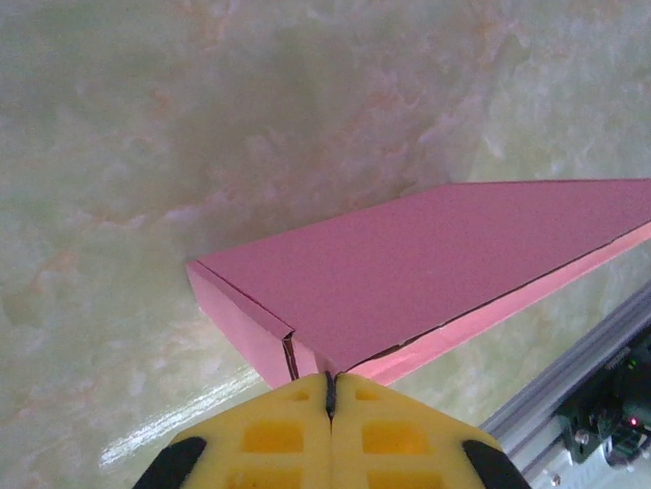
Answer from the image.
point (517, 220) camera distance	7 inches
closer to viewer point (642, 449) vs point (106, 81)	Point (106, 81)
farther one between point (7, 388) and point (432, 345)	Point (7, 388)
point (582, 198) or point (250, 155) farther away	Point (250, 155)
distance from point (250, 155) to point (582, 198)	7 inches
